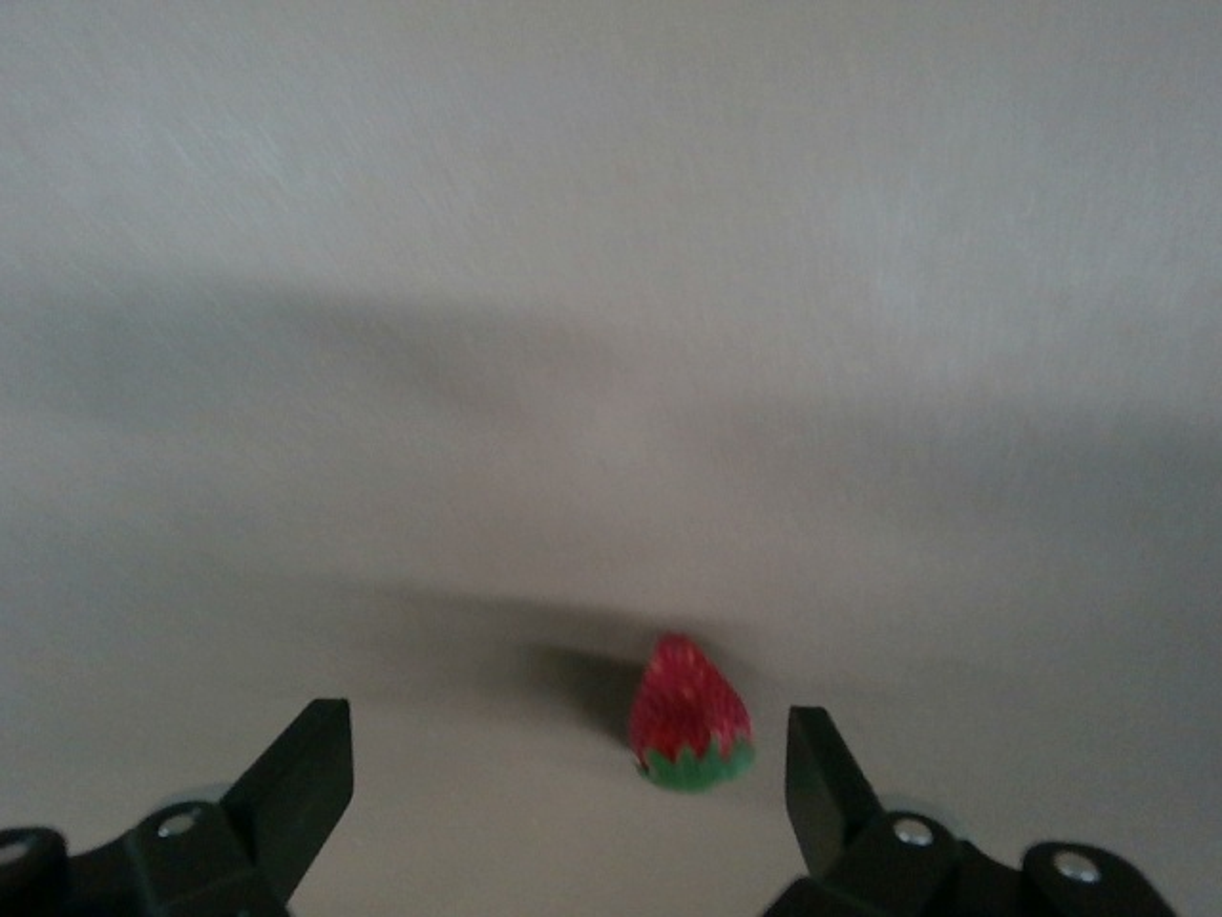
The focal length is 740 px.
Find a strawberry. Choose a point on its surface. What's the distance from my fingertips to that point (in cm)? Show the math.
Where the fingertips would meet: pixel (570, 746), depth ≈ 16.4 cm
Strawberry: pixel (690, 725), depth ≈ 18.0 cm
Forward = object depth − fingertip depth = 18.0 − 16.4 = 1.6 cm
Right of the fingertips ≈ 2.8 cm
Down from the fingertips ≈ 0.1 cm
Total distance = √(forward² + right² + down²) = √(1.6² + 2.8² + 0.1²) = 3.2 cm
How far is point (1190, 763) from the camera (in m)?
0.193
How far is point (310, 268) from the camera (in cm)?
17.8
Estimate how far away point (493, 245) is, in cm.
17.5
